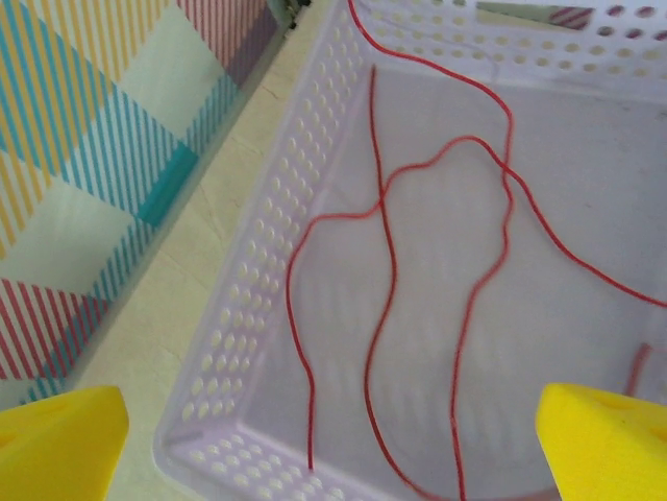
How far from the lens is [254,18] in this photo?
42.2cm

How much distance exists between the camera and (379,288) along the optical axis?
29.3 centimetres

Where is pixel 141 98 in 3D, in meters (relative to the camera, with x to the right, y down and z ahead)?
(-0.161, -0.132, 0.350)

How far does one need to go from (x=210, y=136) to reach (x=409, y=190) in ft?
0.786

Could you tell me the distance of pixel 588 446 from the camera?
77mm

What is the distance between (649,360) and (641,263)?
2.32 inches

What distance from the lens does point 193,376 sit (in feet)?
0.768

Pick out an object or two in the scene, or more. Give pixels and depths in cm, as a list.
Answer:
- lilac perforated plastic basket (251, 303): 27.3 cm
- checked fabric side wall (95, 157): 33.6 cm

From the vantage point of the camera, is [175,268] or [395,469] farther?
[175,268]

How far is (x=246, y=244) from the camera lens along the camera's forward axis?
25.1 cm

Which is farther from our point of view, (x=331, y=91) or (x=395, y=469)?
(x=331, y=91)

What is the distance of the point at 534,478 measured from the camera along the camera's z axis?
238mm

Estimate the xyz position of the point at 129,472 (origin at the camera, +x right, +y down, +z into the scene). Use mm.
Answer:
(-153, 170, 312)

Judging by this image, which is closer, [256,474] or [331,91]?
[256,474]

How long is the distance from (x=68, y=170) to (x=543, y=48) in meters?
0.362

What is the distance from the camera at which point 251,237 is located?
0.837ft

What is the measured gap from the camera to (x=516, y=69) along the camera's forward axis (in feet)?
0.967

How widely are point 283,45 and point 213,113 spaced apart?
102mm
